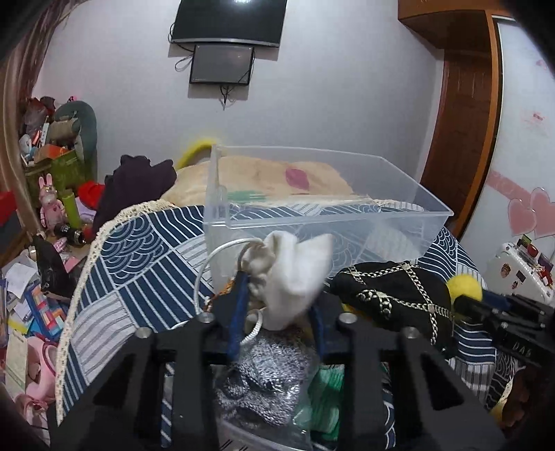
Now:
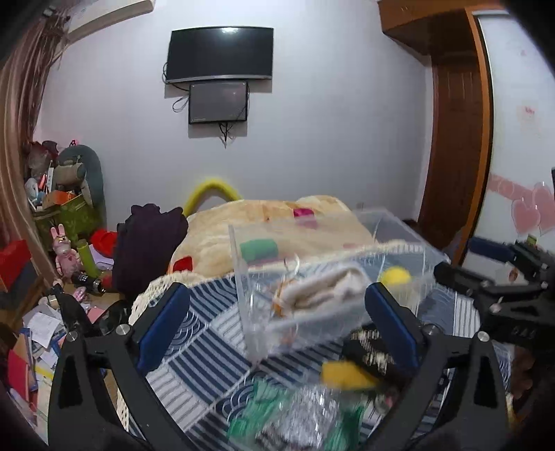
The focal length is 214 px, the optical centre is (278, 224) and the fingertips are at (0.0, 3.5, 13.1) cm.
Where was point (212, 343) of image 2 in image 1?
[174, 268]
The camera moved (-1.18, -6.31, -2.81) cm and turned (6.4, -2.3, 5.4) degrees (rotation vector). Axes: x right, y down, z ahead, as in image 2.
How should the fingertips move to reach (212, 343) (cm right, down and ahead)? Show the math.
In image 1: (174, 268)
Lens distortion: too large to triangulate
Depth by eye ≈ 20.5 cm
Right of the camera ≈ -7.4 cm
Down from the camera ≈ 13.4 cm
Offset = (right, down, depth) − fingertips = (-7.4, 13.4, 20.5) − (0.0, 3.5, 13.1) = (-7.4, 9.9, 7.4) cm
Between the fingers? no
